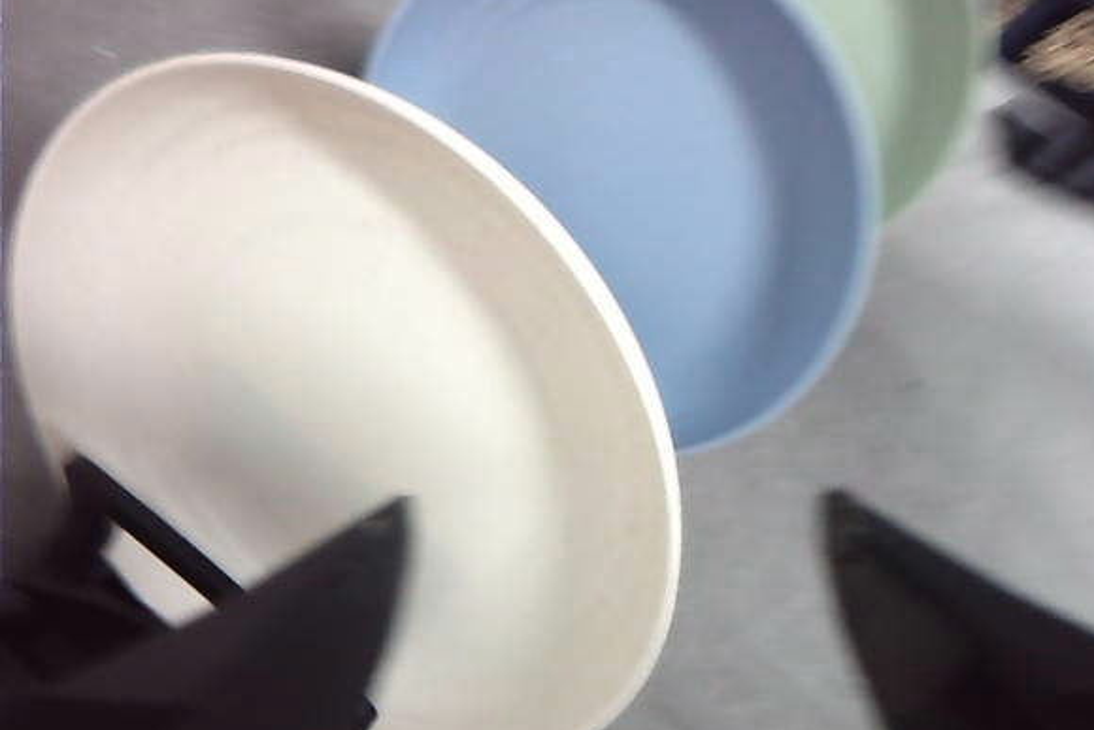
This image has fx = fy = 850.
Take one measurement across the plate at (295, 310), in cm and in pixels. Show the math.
Real size ≈ 19.6 cm
Opposite edges: (69, 119), (652, 663)
Apparent size = √((652 - 69)² + (663 - 119)²) = 797 px
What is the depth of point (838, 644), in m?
0.379
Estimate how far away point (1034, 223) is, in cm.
61.7
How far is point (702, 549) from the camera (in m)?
0.380
